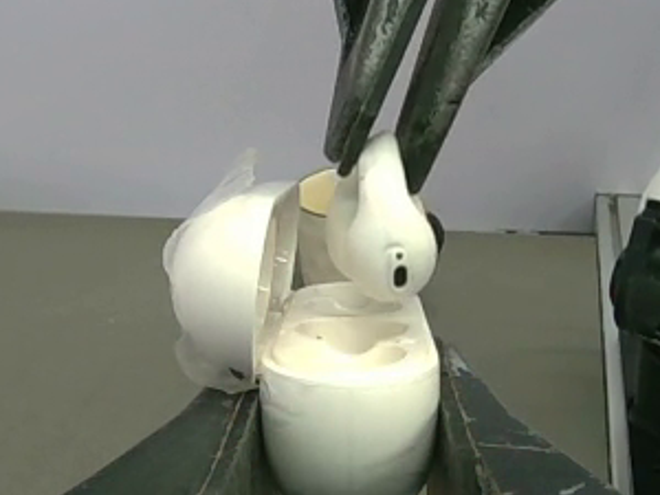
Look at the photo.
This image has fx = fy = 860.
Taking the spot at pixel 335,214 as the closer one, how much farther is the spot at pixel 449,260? 614 mm.
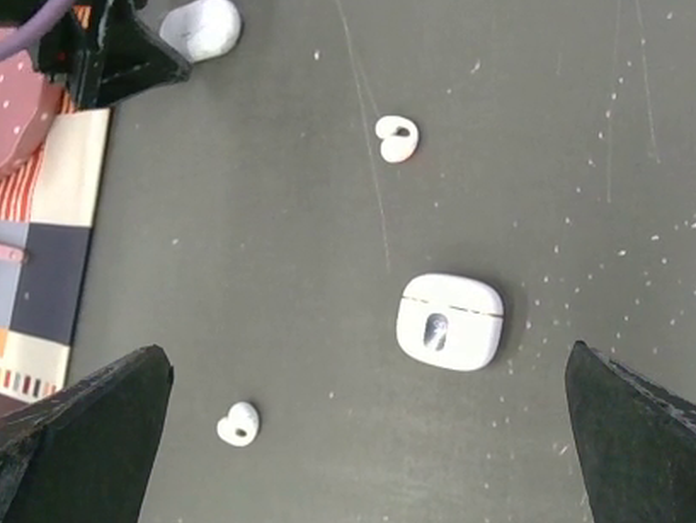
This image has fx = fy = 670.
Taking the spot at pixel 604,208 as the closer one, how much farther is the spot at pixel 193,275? 148 mm.
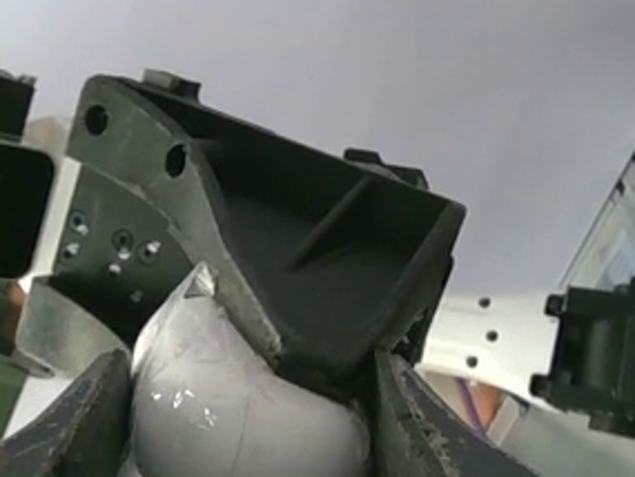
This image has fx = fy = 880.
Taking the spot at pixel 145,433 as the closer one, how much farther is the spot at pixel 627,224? 640 mm.
